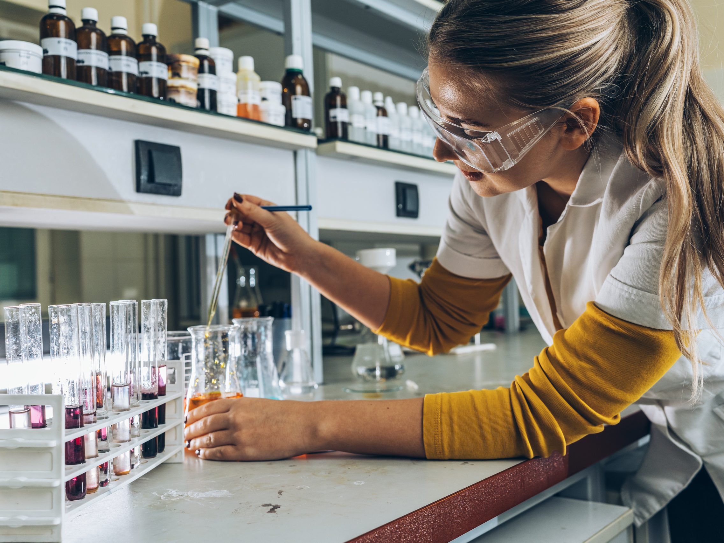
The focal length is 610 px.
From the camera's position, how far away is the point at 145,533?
58 centimetres

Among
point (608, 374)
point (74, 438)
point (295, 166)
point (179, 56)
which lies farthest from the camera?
point (295, 166)

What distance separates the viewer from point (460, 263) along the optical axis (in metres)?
1.18

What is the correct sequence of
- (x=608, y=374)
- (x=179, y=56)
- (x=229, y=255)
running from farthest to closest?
(x=229, y=255), (x=179, y=56), (x=608, y=374)

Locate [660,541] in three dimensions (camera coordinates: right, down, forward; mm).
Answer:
(539, 487, 1081)

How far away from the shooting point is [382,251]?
1434 millimetres

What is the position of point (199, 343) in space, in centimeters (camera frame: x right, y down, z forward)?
(-24, 11, 90)

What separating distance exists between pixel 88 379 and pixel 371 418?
1.14 feet

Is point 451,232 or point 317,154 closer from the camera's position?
point 451,232

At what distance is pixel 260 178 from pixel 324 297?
0.99 meters

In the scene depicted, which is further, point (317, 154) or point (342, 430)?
point (317, 154)

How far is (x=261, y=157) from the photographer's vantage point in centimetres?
132

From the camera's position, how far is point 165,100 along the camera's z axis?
112cm

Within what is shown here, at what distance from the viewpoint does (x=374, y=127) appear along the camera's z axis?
165 centimetres

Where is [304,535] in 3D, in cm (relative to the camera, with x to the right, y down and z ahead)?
(-5, 24, 56)

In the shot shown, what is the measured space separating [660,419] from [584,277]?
0.29 m

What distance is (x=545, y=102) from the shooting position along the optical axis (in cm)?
77

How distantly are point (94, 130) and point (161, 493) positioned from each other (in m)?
0.65

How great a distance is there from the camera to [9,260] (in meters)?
3.10

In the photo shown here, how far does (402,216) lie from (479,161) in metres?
0.87

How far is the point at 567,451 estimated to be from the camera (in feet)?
2.83

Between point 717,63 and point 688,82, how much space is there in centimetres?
220

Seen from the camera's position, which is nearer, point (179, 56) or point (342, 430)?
point (342, 430)
